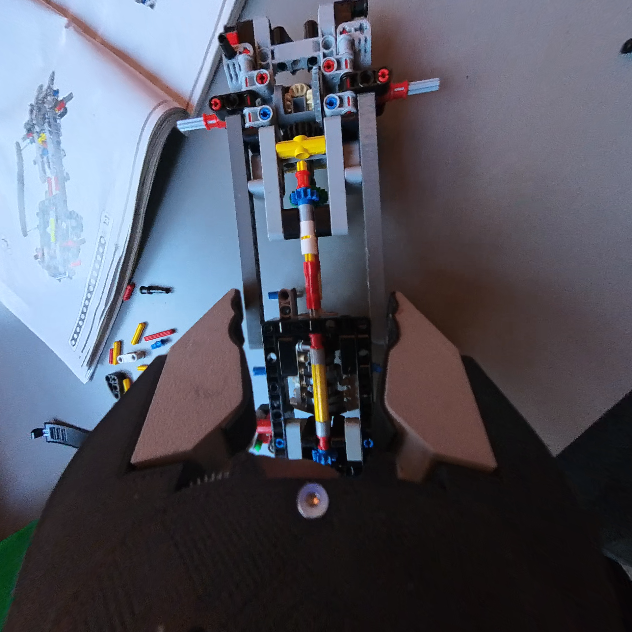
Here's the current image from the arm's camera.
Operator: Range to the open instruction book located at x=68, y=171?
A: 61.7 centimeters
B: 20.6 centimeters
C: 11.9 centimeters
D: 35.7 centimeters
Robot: B: 20.6 centimeters
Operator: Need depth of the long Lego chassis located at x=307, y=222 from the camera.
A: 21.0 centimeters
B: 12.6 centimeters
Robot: B: 12.6 centimeters
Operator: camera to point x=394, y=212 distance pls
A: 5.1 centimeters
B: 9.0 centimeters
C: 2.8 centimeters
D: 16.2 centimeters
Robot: D: 16.2 centimeters
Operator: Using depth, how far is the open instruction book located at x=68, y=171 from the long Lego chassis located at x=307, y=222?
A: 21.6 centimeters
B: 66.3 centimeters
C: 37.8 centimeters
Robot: A: 21.6 centimeters
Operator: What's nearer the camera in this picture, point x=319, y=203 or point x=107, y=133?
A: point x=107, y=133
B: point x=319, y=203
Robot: B: point x=319, y=203
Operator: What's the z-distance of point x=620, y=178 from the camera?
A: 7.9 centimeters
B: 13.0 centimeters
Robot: B: 13.0 centimeters
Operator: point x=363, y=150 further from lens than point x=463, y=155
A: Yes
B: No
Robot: B: No
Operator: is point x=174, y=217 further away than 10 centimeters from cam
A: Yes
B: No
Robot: A: Yes
